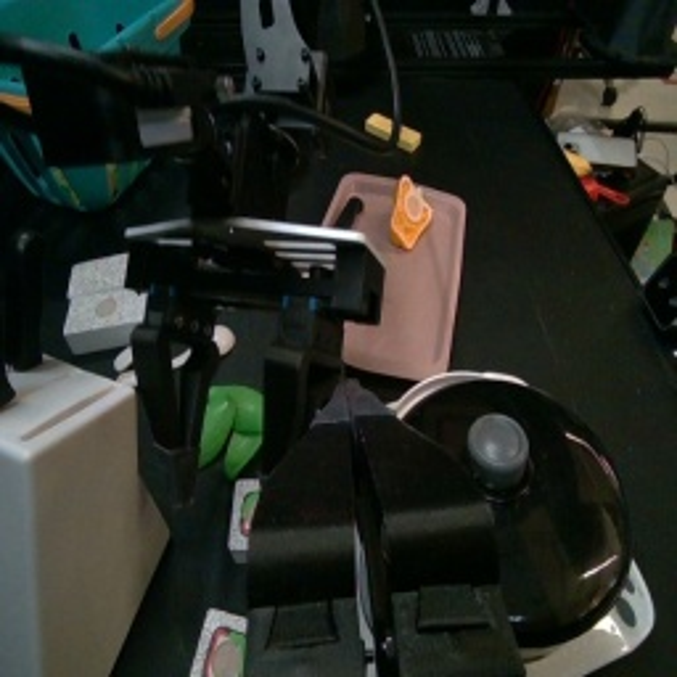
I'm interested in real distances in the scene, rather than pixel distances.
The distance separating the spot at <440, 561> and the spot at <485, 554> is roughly 0.8 cm.
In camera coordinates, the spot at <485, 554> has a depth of 7.1 cm.
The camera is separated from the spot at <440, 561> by 7.0 cm.
